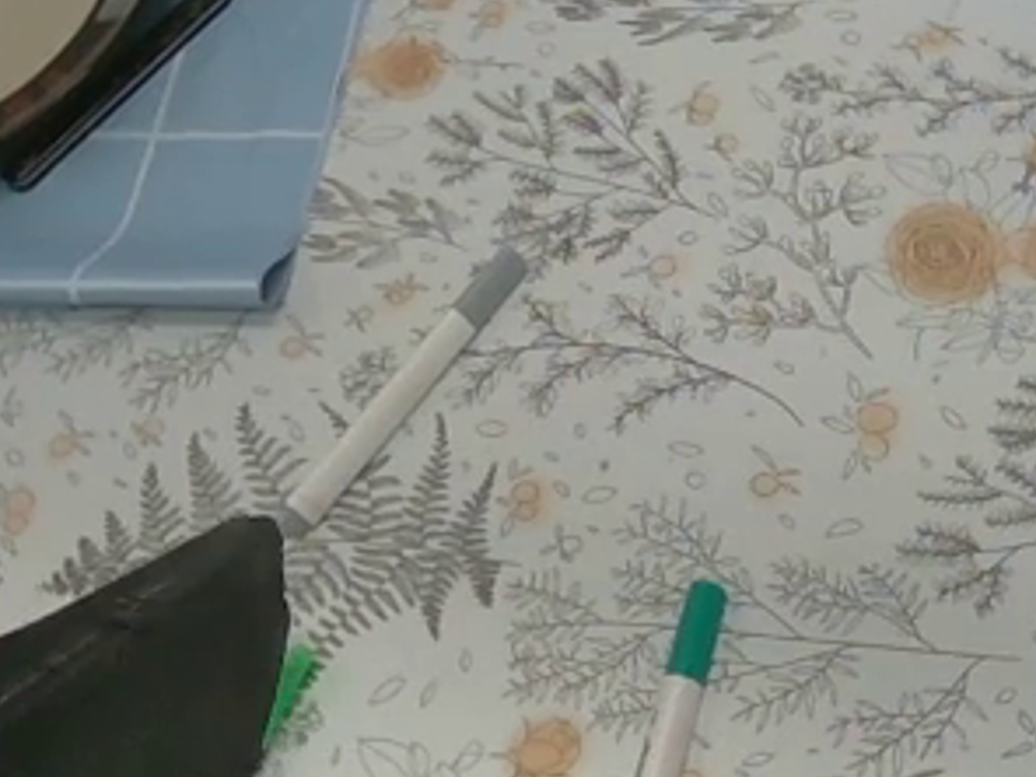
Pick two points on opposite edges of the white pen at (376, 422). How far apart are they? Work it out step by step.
Physical size ≈ 11.7 cm
Edges: (297, 516), (519, 255)
Size in pixels = √((519 - 297)² + (516 - 255)²) = 343 px
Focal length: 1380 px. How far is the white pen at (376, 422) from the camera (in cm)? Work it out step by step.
Depth = focal length · physical size / size in pixels = 1380 · 11.7 / 343 = 47.1 cm
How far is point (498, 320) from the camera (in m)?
0.48
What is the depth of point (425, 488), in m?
0.46
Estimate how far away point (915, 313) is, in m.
0.46
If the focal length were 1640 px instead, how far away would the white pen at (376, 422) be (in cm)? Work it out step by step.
Depth = focal length · physical size / size in pixels = 1640 · 11.7 / 343 = 55.9 cm
